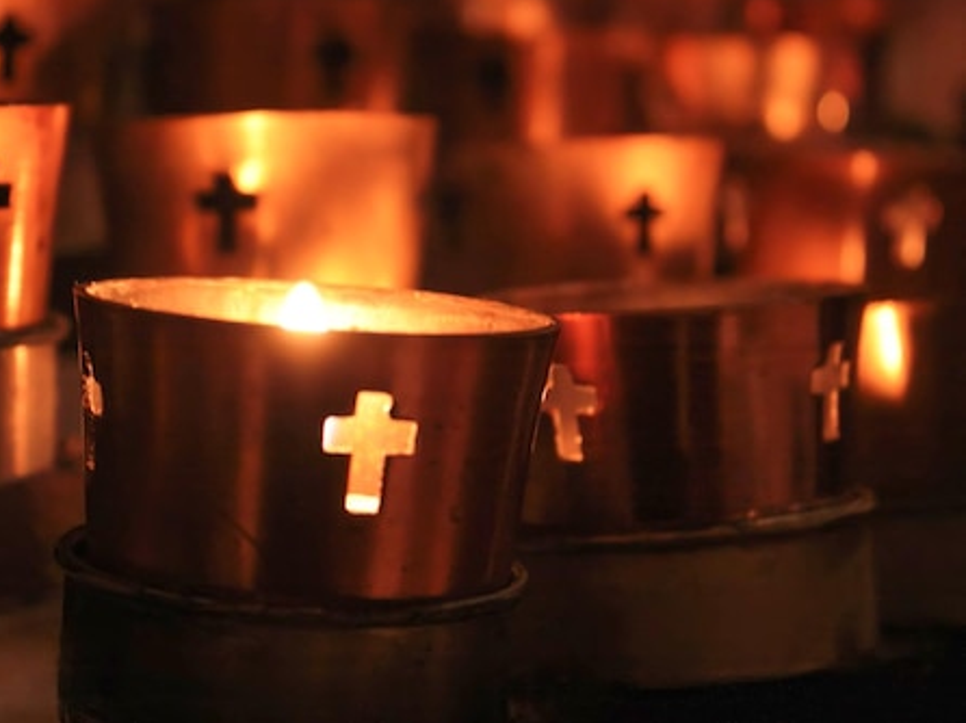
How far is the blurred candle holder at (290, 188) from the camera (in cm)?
57.7
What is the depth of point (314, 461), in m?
0.46
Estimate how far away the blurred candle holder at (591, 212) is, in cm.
64.9
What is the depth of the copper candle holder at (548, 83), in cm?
74.0
